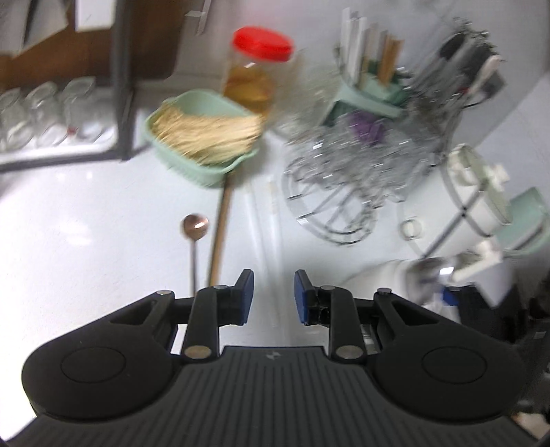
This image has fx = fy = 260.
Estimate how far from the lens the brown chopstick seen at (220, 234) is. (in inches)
It's roughly 12 in from the lens.

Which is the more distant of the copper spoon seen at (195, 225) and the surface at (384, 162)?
Looks like the surface at (384, 162).

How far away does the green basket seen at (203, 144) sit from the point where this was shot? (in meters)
0.31 m.

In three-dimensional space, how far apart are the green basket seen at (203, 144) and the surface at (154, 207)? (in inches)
Looks like 4 in.

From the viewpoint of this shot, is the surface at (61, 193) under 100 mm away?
No

